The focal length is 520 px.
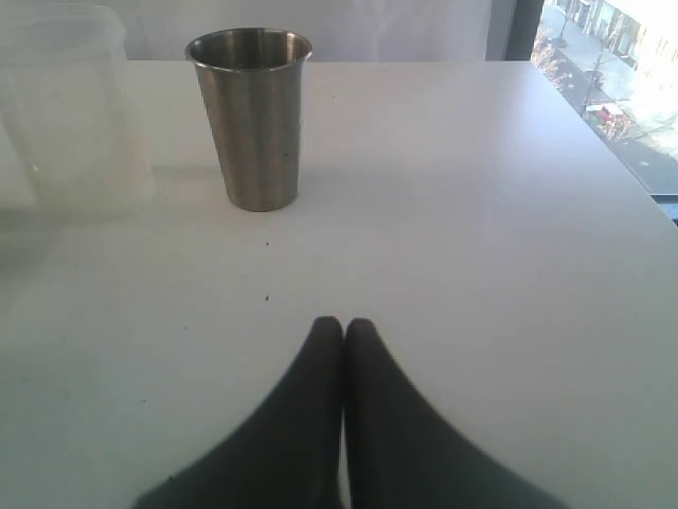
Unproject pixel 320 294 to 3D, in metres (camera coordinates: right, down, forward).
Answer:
(-0.012, 0.043, 0.351)

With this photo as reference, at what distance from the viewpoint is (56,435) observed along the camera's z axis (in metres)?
0.268

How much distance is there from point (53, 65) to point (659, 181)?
6.024 feet

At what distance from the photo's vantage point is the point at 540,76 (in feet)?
2.232

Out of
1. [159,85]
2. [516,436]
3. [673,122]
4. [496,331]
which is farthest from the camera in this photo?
[673,122]

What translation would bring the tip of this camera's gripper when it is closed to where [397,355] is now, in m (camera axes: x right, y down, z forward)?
(0.034, 0.040, 0.188)

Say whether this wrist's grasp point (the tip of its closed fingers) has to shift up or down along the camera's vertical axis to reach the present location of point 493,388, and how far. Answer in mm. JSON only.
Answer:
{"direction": "down", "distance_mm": 54}

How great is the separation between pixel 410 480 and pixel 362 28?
73.3 centimetres

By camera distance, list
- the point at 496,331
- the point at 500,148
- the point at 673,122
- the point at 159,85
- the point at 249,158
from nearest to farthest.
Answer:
the point at 496,331 < the point at 249,158 < the point at 500,148 < the point at 159,85 < the point at 673,122

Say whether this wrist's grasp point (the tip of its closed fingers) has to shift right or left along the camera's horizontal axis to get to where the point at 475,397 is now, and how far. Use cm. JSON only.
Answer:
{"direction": "right", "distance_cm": 7.3}

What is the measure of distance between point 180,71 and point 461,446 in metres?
0.715

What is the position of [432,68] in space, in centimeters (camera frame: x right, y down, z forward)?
(12.9, -22.0, 71.2)

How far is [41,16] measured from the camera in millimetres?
346

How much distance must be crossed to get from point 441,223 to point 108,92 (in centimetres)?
26.5

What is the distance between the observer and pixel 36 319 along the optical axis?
0.334 meters

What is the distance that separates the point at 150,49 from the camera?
2.387ft

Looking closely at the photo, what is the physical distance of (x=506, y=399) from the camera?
0.285 m

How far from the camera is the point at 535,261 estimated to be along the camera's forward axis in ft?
1.245

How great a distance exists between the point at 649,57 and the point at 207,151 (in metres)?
1.714

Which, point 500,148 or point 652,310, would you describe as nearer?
point 652,310

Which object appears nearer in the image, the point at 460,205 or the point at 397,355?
the point at 397,355

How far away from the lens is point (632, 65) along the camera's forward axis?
1754 millimetres

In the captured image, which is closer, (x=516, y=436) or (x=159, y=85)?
(x=516, y=436)

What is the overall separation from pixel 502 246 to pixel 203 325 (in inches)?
8.77

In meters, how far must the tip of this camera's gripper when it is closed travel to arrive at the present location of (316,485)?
0.061

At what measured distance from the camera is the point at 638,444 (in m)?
0.263

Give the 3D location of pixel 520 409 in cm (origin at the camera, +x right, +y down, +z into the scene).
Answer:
(9.7, 9.5, 27.9)
